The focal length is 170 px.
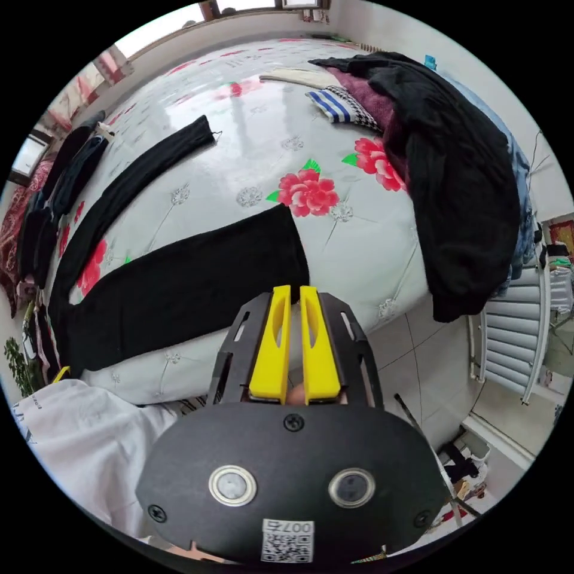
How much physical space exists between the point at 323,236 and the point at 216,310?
162 mm

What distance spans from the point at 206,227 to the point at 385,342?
121.4cm

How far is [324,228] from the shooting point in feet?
0.66

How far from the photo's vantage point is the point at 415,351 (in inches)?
40.25

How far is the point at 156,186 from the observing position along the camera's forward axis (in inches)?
8.24

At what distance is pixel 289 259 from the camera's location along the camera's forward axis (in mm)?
199

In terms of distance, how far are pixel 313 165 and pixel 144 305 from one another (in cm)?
33.0

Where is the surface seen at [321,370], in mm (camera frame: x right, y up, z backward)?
(14, -33, -66)

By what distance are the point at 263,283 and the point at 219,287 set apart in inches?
2.19

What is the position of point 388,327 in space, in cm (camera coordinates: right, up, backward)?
(68.9, -23.6, -102.0)

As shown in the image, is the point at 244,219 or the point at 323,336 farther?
the point at 244,219

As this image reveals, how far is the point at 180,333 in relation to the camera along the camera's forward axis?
0.651ft

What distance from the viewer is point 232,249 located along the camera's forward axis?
0.20 metres

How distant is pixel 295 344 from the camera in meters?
0.20

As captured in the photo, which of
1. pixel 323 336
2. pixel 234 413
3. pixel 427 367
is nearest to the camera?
pixel 234 413

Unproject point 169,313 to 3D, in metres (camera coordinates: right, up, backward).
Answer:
(-0.166, -0.028, -0.200)

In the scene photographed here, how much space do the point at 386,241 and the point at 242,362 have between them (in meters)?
0.22

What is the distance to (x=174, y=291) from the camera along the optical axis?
20.0 cm

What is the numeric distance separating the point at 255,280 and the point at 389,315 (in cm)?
18.3

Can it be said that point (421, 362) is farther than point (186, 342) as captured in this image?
Yes

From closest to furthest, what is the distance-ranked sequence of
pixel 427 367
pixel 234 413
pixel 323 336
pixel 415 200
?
pixel 234 413
pixel 323 336
pixel 415 200
pixel 427 367

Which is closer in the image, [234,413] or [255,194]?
[234,413]

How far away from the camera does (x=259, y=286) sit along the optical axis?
198 millimetres
